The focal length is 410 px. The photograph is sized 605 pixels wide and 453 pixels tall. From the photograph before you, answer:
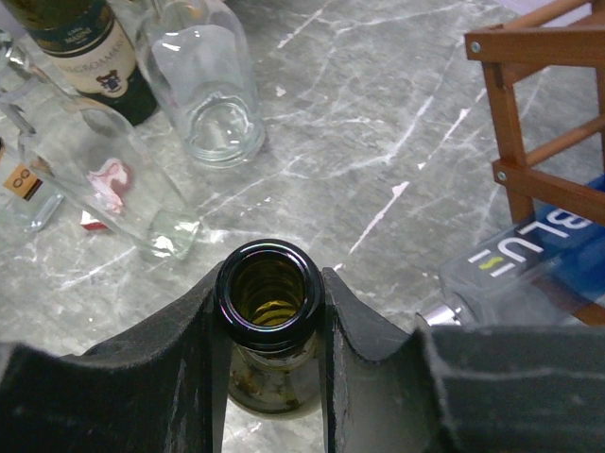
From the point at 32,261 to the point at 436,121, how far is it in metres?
0.45

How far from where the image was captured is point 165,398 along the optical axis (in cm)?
7.1

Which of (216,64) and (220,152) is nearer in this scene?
(216,64)

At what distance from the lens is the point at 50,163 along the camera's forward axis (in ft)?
0.77

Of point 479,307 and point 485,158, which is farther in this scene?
point 485,158

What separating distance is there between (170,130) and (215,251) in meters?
0.16

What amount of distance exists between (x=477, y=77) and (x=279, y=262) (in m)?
0.44

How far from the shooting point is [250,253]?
12.7cm

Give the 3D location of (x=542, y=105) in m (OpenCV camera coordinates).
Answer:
(0.265, -0.135, 0.456)

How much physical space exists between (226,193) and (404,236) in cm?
18.8

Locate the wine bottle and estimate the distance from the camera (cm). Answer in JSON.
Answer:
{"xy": [270, 282], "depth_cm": 13.8}

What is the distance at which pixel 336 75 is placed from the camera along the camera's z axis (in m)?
0.48

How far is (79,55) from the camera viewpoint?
1.163ft

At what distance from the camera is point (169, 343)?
7.8 centimetres

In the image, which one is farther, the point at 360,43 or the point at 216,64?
the point at 360,43

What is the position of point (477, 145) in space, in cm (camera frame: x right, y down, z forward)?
(18.8, -8.7, 44.2)

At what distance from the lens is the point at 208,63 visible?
0.33 m

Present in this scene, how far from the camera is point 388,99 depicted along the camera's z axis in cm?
46.6
